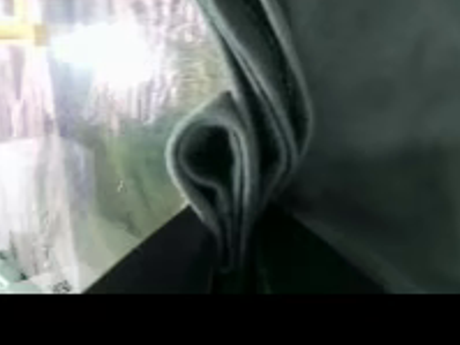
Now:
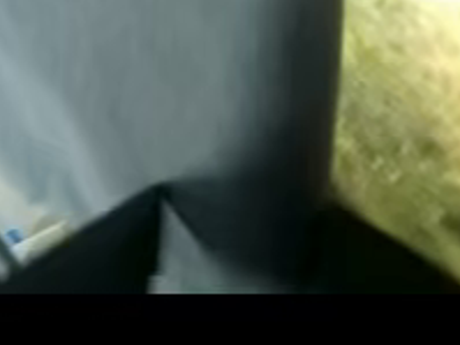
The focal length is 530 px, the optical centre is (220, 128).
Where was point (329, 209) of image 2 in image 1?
on the gripper
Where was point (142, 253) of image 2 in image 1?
on the gripper
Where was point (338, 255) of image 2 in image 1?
on the gripper
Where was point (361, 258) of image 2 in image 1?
on the gripper
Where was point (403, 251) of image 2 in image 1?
on the gripper
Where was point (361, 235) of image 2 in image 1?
on the gripper
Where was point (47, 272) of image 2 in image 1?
on the gripper
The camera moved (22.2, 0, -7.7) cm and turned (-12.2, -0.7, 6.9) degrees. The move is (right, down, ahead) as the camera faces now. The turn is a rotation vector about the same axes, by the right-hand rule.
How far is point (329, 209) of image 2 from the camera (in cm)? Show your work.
In image 1: it moves with the camera, so can't triangulate
Estimated depth: about 14.3 cm
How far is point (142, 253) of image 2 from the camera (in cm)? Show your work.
In image 1: it moves with the camera, so can't triangulate
Estimated depth: about 13.4 cm
